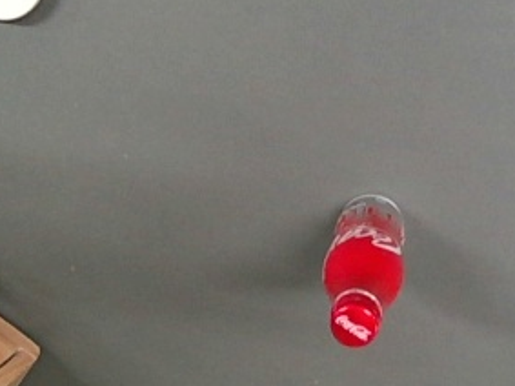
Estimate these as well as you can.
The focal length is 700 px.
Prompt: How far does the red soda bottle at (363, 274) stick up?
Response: 19cm

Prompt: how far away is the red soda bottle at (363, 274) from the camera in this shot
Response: 41cm

